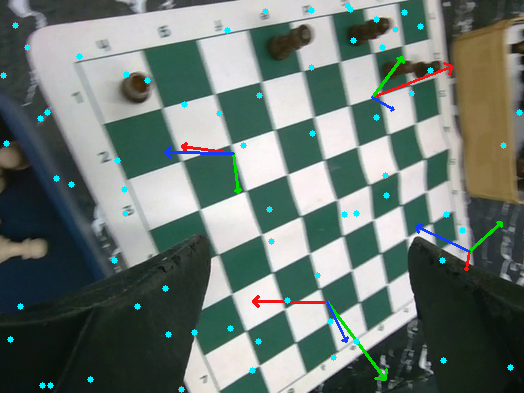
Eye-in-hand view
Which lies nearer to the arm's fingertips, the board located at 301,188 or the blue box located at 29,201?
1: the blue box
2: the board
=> 2
